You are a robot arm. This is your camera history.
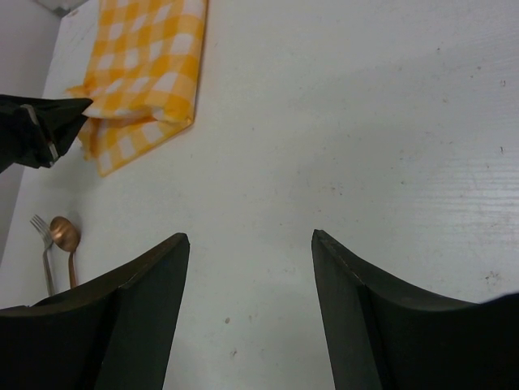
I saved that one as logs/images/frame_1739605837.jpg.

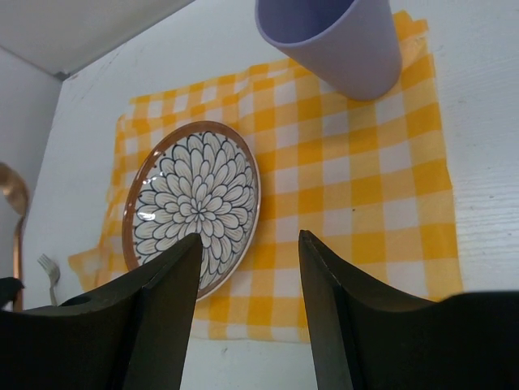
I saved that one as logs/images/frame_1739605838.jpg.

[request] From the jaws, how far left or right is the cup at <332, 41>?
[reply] 5.1cm to the right
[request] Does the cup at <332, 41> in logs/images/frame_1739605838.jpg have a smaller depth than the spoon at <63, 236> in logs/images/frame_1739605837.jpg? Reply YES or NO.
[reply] YES
